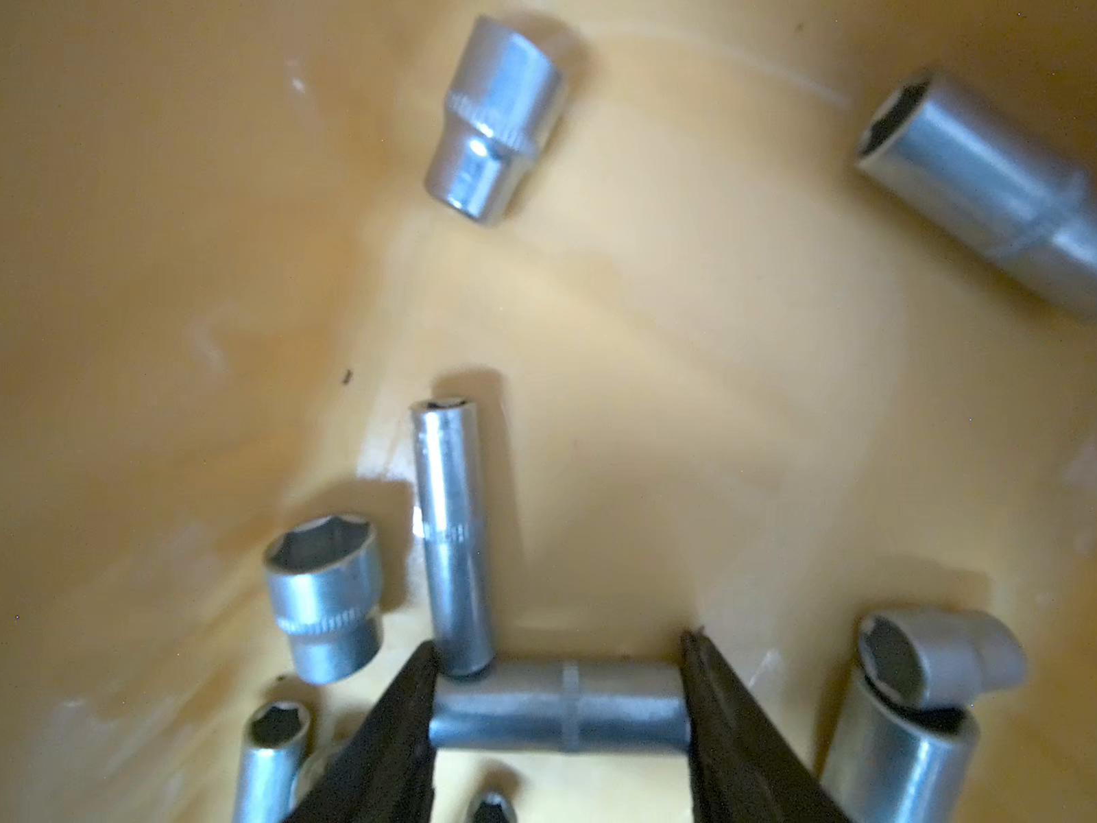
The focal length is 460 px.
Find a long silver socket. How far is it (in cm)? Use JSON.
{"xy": [1017, 201], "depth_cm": 6.8}
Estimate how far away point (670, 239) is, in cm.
8.0
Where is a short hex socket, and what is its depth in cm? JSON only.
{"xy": [323, 561], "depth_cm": 8.5}
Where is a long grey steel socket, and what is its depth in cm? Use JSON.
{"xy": [556, 704], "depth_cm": 8.4}
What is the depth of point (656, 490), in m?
0.089
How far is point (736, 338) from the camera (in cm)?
8.3
